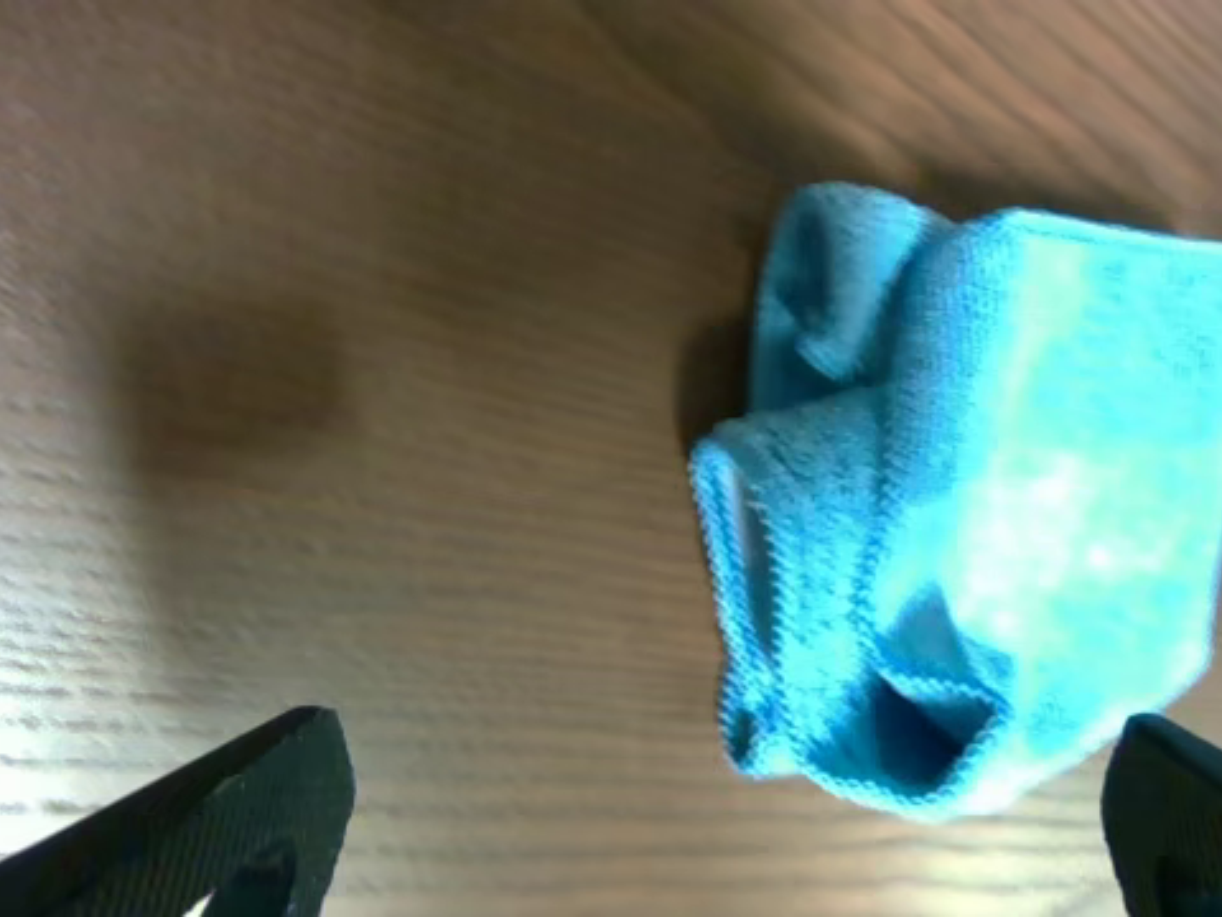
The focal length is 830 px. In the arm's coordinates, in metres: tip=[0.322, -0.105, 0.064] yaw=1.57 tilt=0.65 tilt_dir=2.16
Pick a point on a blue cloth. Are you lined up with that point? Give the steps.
Blue cloth: pixel (963, 487)
Where the gripper would land if lowered vertically: (499, 597)
Error right in the image ≈ 0.081 m
Error up in the image ≈ 0.020 m
Image right, in the arm's axes = (cos(yaw), sin(yaw)) = (cos(1.57), sin(1.57)) = (0.001, 1.000)
Image up, in the arm's axes = (-sin(yaw), cos(yaw)) = (-1.000, 0.001)
Move = error right * image right + error up * image up = 0.081 * (0.001, 1.000) + 0.020 * (-1.000, 0.001) = (-0.020, 0.081) m
Goal = tip + move = (0.322, -0.105) + (-0.020, 0.081) = (0.302, -0.024) m
Distance to move = sqrt((-0.020)^2 + 0.081^2) = 0.083 m
Lined up (within 0.02 m)? 0.083 >= 0.02, so no
